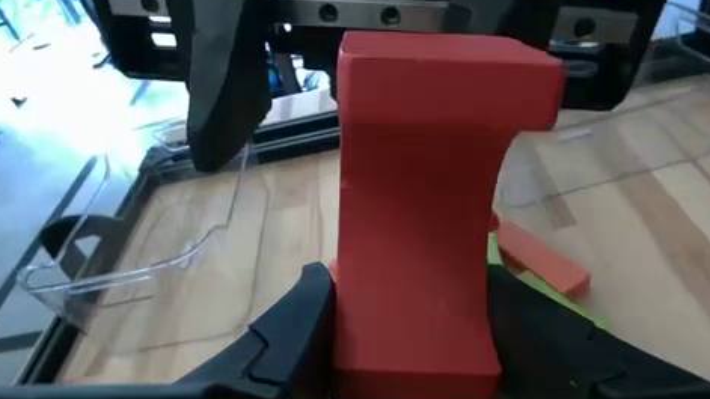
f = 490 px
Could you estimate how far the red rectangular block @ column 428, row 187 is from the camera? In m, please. Estimated at 0.086 m.
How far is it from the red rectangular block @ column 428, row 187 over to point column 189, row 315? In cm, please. About 43.3 cm.
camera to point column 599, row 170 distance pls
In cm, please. Roughly 49.0 cm.
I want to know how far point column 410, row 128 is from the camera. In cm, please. 7.9 cm, roughly.
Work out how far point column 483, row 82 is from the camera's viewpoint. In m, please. Depth: 0.071 m.
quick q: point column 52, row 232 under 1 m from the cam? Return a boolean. true
